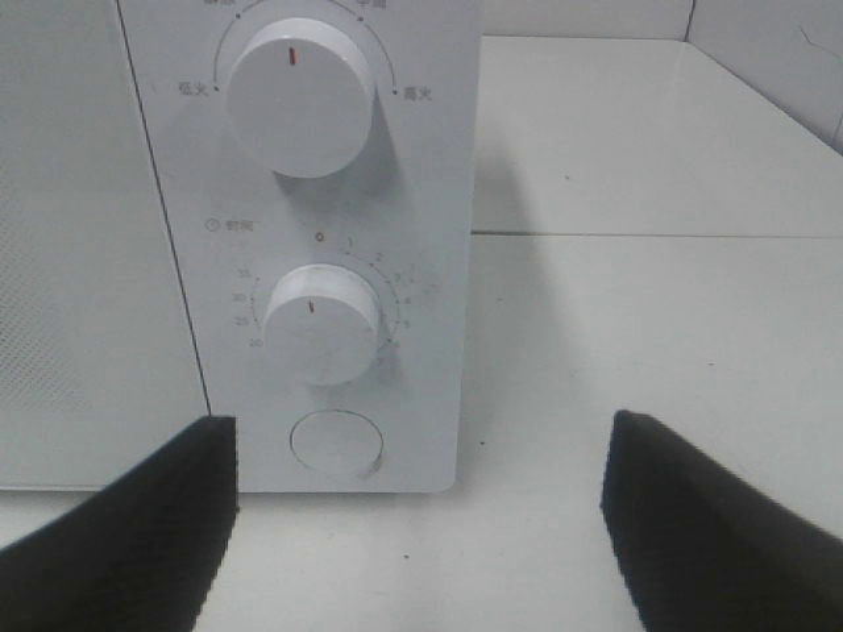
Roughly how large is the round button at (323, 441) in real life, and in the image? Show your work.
True size ≈ 3.6 cm
Opposite edges: (290, 440), (382, 445)
Size in the image = √((382 - 290)² + (445 - 440)²) = 92 px
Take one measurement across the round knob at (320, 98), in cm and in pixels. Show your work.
True size ≈ 3.6 cm
Opposite edges: (227, 98), (373, 98)
Size in the image = 373 - 227 = 146 px
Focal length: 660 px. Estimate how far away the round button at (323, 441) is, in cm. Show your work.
Distance from the camera = focal length · true size / size in the image = 660 · 3.6 / 92 = 25.8 cm
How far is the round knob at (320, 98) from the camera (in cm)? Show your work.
Distance from the camera = focal length · true size / size in the image = 660 · 3.6 / 146 = 16.3 cm
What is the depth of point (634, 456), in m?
0.11
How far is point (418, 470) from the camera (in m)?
0.27
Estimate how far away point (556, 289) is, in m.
0.44
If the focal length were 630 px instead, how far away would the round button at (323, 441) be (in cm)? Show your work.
Distance from the camera = focal length · true size / size in the image = 630 · 3.6 / 92 = 24.7 cm
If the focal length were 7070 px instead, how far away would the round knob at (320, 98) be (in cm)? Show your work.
Distance from the camera = focal length · true size / size in the image = 7070 · 3.6 / 146 = 174.3 cm
